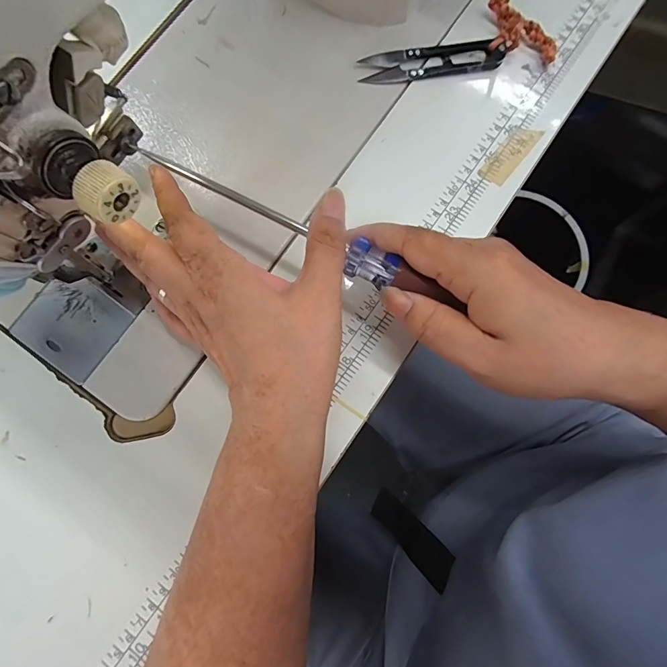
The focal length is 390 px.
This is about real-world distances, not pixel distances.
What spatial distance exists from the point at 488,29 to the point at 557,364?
0.851 feet

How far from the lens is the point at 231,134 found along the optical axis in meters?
0.292

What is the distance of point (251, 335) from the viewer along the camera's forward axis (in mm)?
187

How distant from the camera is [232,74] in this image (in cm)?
29.1

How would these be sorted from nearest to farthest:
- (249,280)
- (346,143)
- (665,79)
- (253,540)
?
1. (253,540)
2. (249,280)
3. (346,143)
4. (665,79)

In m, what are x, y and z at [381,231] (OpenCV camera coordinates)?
(0.026, -0.054, 0.210)

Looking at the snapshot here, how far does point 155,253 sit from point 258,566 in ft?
0.534

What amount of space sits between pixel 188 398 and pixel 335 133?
210mm

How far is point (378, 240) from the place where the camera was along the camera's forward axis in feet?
0.696

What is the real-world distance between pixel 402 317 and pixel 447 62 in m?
0.207

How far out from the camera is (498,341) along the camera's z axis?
0.182m

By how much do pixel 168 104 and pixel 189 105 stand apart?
0.015 metres

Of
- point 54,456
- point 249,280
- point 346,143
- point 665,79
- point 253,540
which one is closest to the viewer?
point 253,540

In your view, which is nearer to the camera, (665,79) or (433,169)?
(433,169)

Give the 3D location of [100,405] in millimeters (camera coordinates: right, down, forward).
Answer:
(-148, 46, 249)

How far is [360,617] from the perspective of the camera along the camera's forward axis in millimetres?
387

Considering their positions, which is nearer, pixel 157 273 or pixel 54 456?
pixel 157 273

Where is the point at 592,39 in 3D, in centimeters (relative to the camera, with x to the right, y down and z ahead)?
(18.9, -21.4, 28.6)

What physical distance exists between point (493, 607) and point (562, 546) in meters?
0.048

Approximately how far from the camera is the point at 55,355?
0.835 ft

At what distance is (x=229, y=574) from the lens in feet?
0.557

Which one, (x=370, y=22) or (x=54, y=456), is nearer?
(x=54, y=456)

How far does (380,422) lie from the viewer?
1.520 ft
